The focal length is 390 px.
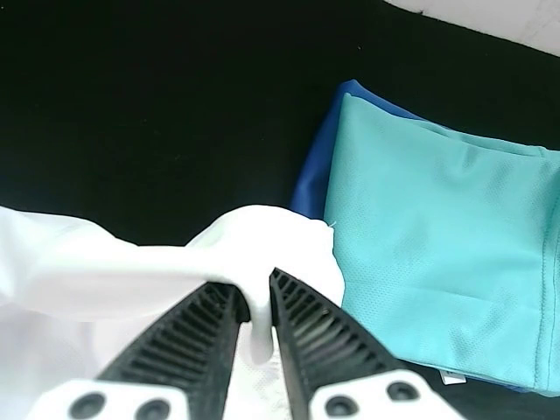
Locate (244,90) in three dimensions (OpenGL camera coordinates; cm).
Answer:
(-3.2, 8.3, -27.4)

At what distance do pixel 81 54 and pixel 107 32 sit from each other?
2.3cm

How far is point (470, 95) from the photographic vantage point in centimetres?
31.6

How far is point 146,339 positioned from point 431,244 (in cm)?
17.4

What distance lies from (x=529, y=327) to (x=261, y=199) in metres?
0.174

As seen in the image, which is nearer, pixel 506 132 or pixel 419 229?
pixel 419 229

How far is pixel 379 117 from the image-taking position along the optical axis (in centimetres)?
24.1

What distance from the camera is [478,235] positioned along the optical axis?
0.768 feet

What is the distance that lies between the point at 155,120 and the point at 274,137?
0.255 feet

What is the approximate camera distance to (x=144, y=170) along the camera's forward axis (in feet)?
0.800

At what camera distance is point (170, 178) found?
0.246 metres

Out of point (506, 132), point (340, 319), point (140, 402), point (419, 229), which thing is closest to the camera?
point (140, 402)

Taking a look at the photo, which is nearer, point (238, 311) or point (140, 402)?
point (140, 402)

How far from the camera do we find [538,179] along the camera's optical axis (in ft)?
0.819

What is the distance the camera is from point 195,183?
0.248 metres

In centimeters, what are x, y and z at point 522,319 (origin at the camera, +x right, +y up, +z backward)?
(13.2, -6.2, -22.6)

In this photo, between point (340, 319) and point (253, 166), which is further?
point (253, 166)

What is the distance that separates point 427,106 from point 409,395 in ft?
0.879

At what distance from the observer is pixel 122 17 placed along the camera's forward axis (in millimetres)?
271

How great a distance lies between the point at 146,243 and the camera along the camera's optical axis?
0.233 metres

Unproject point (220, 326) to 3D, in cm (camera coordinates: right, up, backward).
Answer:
(-1.8, -3.0, -10.2)

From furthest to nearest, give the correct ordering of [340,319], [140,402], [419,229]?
[419,229], [340,319], [140,402]

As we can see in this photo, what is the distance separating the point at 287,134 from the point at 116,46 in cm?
12.7
